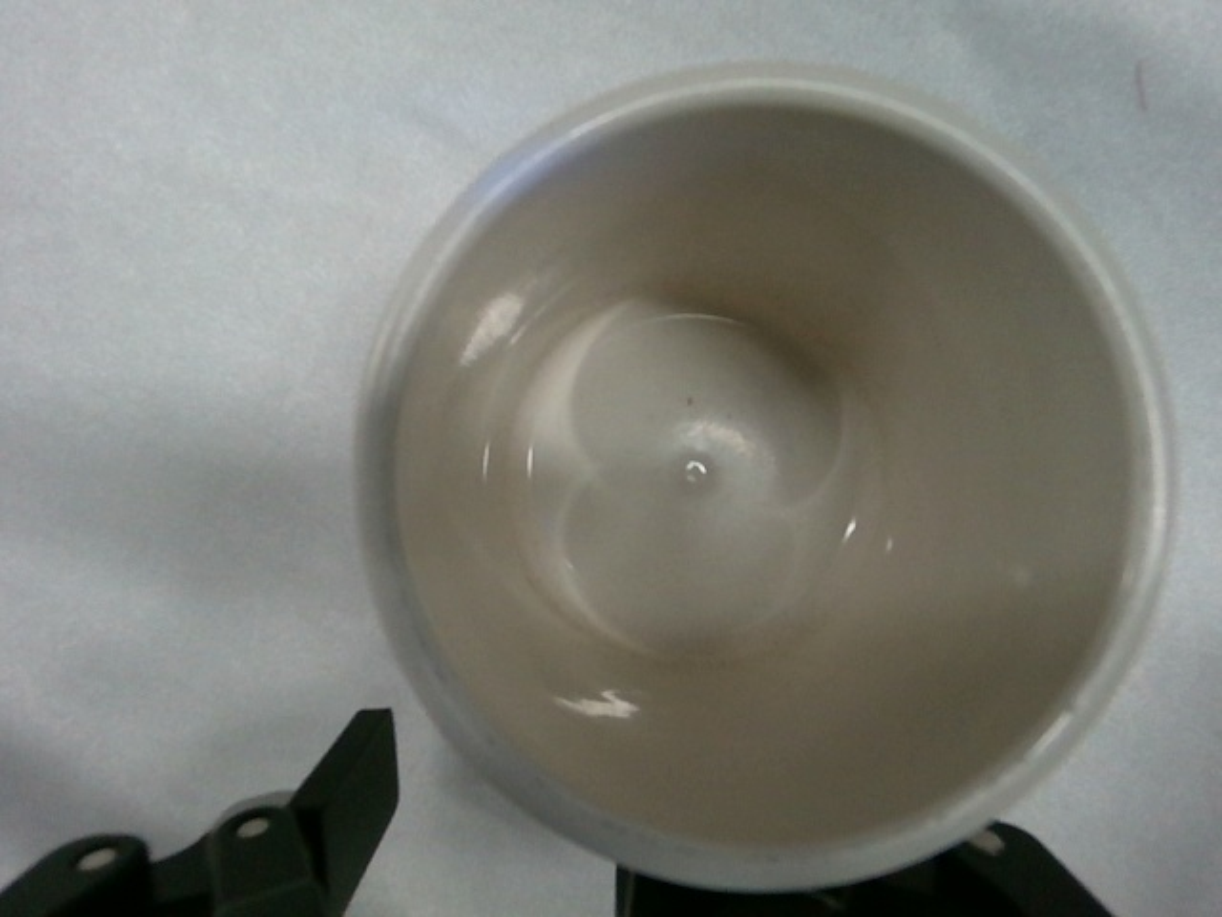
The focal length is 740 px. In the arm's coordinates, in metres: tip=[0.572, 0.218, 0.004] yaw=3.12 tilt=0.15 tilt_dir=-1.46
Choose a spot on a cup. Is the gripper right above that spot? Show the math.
Cup: pixel (766, 463)
Spot straight below the gripper: (566, 730)
Error right in the image ≈ 0.045 m
Error up in the image ≈ 0.059 m
Image right, in the arm's axes = (cos(yaw), sin(yaw)) = (cos(3.12), sin(3.12)) = (-1.000, 0.022)
Image up, in the arm's axes = (-sin(yaw), cos(yaw)) = (-0.022, -1.000)
Move = error right * image right + error up * image up = 0.045 * (-1.000, 0.022) + 0.059 * (-0.022, -1.000) = (-0.046, -0.058) m
Goal = tip + move = (0.572, 0.218) + (-0.046, -0.058) = (0.526, 0.160) m
Length of the move = sqrt((-0.046)^2 + (-0.058)^2) = 0.074 m
Lined up (within 0.02 m)? 0.074 >= 0.02, so no
